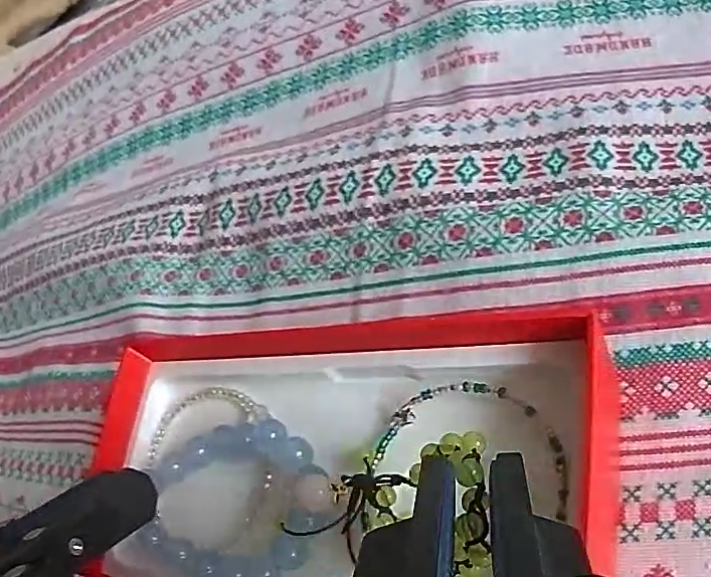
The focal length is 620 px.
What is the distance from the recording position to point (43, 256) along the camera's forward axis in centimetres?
38.6

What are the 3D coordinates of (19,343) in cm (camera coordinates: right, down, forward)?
(-23.7, 3.4, 38.6)

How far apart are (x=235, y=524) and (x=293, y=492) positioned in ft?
0.09

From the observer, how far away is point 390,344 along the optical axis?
0.618ft

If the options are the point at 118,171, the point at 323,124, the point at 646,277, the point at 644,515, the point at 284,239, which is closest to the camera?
the point at 644,515

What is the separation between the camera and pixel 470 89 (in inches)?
10.91

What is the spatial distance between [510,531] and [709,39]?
25.0 centimetres

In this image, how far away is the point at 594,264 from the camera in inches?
8.12

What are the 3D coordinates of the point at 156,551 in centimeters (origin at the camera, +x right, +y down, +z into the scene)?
(-7.5, 9.2, 20.1)

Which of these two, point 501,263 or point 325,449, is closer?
point 325,449

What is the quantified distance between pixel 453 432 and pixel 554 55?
190 mm

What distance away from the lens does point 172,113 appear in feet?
1.32

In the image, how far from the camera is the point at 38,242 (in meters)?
0.40

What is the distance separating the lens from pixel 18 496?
0.952 ft

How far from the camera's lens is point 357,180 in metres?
0.28

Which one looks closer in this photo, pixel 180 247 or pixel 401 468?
pixel 401 468

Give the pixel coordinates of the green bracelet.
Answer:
[453, 448]

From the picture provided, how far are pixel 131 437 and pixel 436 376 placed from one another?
0.13 metres
